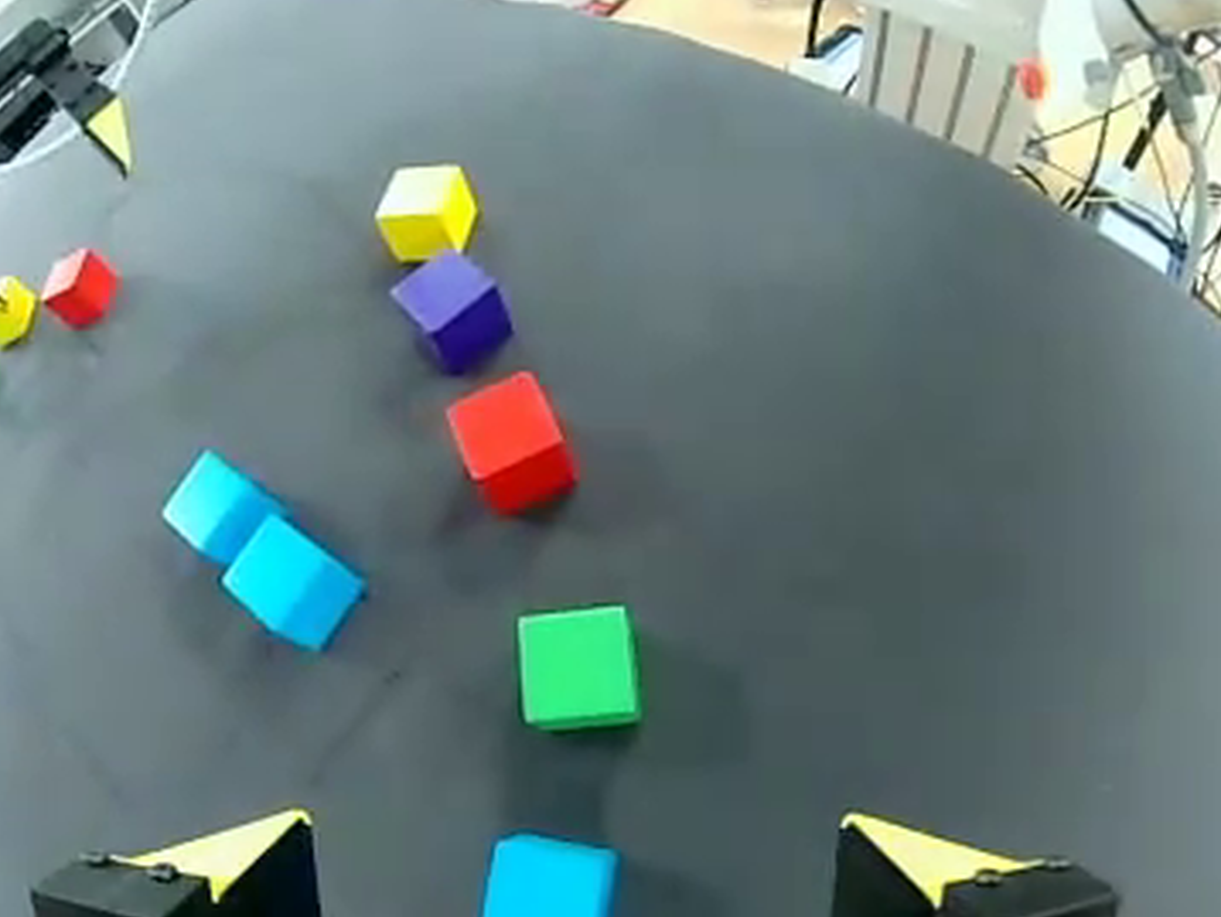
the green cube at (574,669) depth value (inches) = 7.7
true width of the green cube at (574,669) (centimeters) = 3.2
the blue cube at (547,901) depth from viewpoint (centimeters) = 17.5
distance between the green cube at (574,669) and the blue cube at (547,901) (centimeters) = 6.4
